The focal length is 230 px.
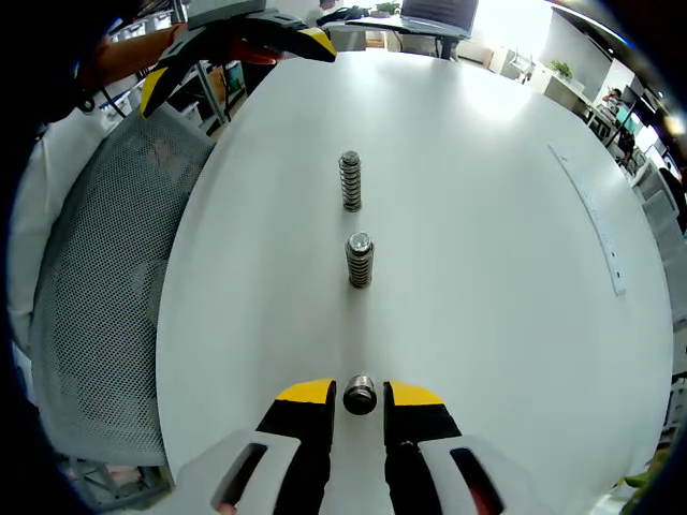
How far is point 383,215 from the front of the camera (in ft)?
0.634

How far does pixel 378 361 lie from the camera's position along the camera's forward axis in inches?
5.97

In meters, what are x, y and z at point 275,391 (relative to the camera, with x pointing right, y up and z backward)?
(-0.058, -0.085, -0.145)

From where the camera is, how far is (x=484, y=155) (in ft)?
0.744

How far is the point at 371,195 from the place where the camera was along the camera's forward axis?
20.1 centimetres

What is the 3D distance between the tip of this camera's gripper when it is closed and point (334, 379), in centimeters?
3.1

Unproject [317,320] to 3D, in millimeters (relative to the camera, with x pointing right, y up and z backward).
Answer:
(-27, -33, -163)

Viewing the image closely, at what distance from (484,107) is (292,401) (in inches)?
19.22

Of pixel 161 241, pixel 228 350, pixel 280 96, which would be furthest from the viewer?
pixel 280 96

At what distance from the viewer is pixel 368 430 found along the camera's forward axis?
0.133 metres

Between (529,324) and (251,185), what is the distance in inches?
11.99

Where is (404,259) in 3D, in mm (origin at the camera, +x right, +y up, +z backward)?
(40, 12, -178)

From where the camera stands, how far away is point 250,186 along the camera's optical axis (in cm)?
21.2

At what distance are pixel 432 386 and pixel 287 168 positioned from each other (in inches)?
9.63

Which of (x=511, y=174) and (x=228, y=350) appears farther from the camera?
(x=511, y=174)

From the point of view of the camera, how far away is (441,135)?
238 mm

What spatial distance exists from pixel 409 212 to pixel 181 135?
1.070 feet

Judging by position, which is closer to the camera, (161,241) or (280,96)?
(161,241)

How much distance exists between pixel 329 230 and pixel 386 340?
10.1 centimetres

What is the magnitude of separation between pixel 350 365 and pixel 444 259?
11.2cm

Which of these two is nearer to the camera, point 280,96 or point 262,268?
point 262,268

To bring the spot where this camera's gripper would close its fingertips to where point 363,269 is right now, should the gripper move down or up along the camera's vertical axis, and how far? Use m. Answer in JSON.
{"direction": "up", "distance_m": 0.065}

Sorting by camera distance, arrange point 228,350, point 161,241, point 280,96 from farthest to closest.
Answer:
point 280,96 > point 161,241 > point 228,350

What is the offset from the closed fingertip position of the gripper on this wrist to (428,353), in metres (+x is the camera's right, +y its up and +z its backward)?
(0.050, 0.005, -0.026)

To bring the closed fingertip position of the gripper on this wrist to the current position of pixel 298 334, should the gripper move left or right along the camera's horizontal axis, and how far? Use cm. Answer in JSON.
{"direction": "left", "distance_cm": 4.4}

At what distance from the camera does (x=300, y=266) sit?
0.584 feet

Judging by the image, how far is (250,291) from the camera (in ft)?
0.563
